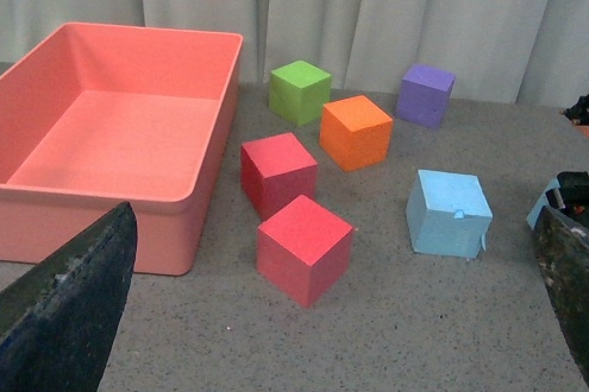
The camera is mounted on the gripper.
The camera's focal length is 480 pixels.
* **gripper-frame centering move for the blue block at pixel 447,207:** 5.4 in to the right; 8.2 in down
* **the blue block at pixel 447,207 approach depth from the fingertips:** 10.3 in
